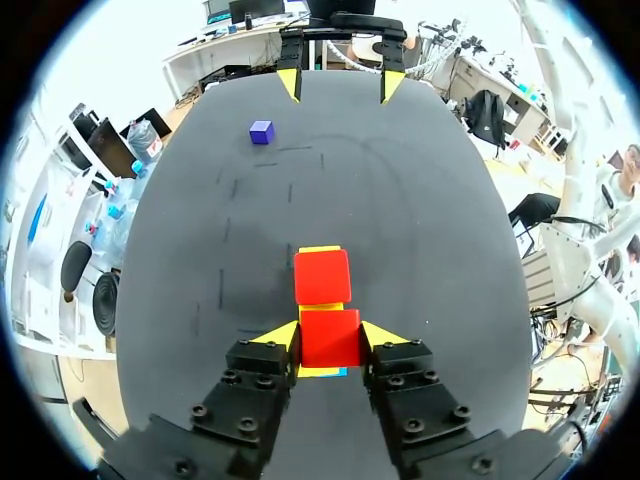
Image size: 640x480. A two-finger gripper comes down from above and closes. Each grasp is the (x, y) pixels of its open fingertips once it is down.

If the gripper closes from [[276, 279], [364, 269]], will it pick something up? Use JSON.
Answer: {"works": true}

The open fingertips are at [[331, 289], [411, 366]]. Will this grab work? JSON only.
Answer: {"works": false, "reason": "finger_hits_object"}

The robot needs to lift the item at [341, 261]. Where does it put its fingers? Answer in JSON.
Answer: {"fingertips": [[283, 289], [359, 282]]}

